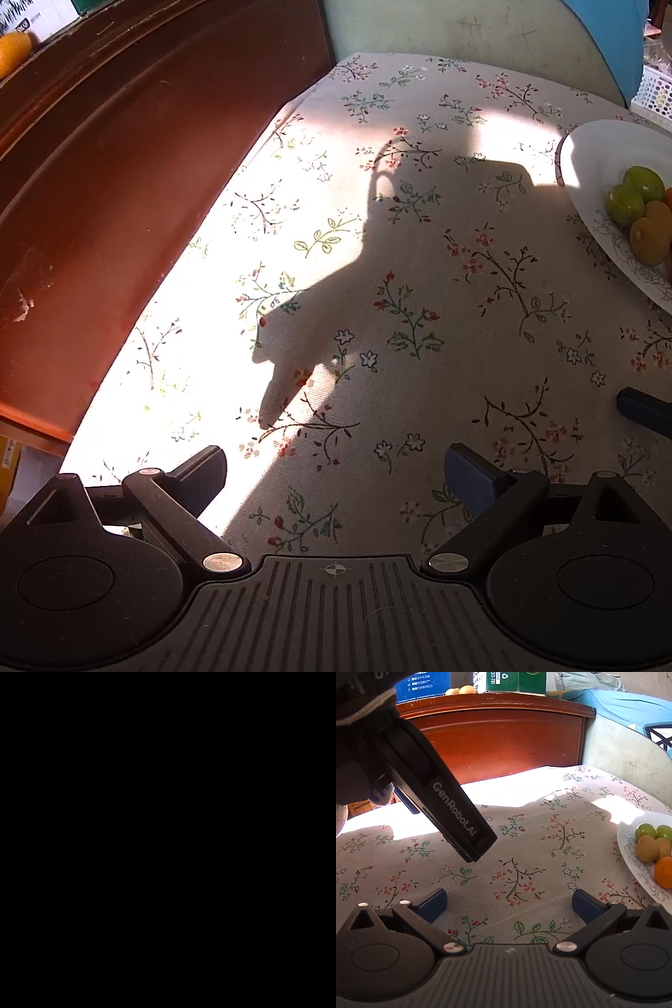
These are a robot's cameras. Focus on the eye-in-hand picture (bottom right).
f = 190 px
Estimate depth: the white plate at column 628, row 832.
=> 20 cm
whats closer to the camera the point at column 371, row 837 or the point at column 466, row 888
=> The point at column 466, row 888
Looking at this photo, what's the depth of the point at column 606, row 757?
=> 38 cm
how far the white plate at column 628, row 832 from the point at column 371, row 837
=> 34 cm
